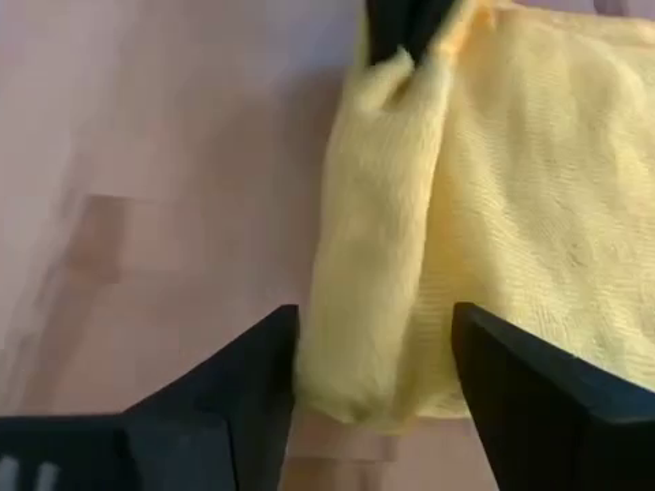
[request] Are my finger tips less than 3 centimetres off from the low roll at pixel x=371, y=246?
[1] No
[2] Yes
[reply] [2] Yes
